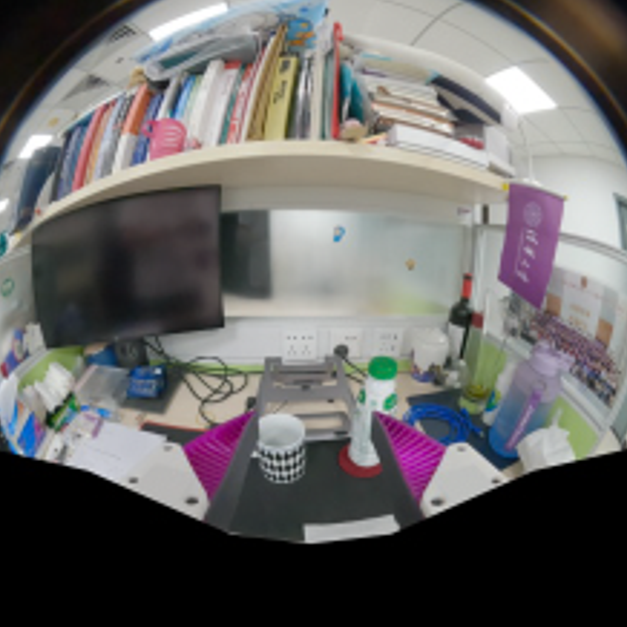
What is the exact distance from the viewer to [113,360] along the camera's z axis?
0.53 m

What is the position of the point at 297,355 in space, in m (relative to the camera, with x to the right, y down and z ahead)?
(-0.040, 0.106, 0.637)

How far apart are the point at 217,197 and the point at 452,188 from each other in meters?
0.48

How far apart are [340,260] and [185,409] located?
1.697ft

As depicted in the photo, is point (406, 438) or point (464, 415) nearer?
point (406, 438)

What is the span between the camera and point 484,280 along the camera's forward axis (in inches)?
22.54

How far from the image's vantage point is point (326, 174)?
407mm

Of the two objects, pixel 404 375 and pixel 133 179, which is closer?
pixel 133 179

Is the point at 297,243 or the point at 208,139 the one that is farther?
the point at 297,243

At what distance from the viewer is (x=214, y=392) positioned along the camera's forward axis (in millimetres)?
550

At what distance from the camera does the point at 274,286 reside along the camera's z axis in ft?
2.02

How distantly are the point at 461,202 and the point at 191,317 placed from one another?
0.73 m

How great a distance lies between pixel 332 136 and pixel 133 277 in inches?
19.00

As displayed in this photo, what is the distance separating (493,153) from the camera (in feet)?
1.07

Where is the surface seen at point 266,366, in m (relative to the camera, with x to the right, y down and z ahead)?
(-0.109, 0.122, 0.563)

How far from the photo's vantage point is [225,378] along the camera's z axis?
606mm

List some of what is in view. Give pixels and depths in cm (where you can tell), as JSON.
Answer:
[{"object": "shelf", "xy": [263, 162], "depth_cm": 32.6}, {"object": "purple banner", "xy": [530, 245]}, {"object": "dark monitor", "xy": [127, 263], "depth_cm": 43.1}, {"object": "counter", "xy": [225, 409], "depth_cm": 51.3}, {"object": "slim clear bottle", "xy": [369, 415]}, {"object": "short cup", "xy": [280, 447]}]

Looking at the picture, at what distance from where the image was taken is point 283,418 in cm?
37.4
